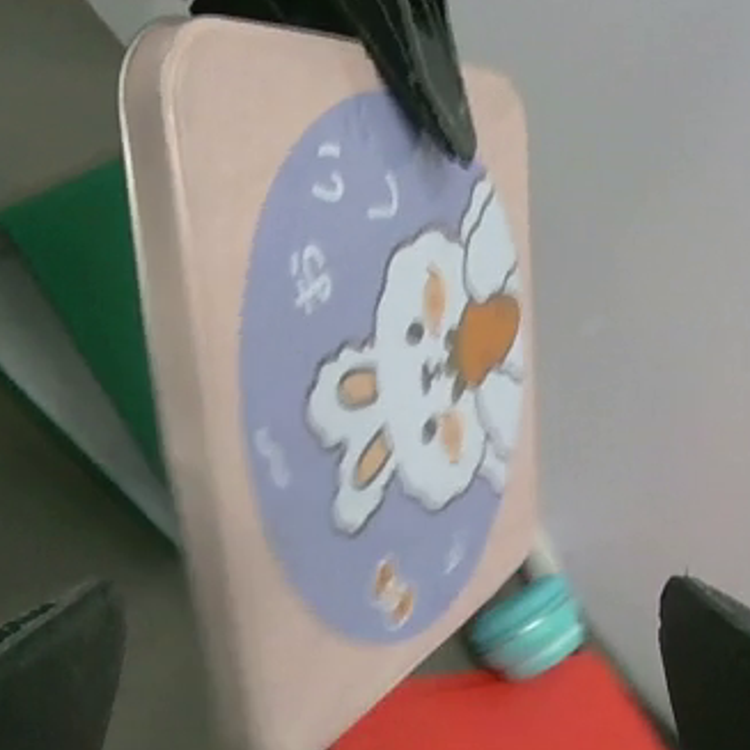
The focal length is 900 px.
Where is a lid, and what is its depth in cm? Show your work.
Location: (338, 324)
Edges: (316, 35), (368, 707)
Size in pixels = √((368 − 316)² + (707 − 35)²) = 674 px
Physical size ≈ 17.8 cm
Distance = focal length × physical size ÷ size in pixels = 900 × 17.8 ÷ 674 = 23.8 cm
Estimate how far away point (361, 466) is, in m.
0.247
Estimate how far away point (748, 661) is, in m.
0.112
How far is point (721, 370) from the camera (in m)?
0.682
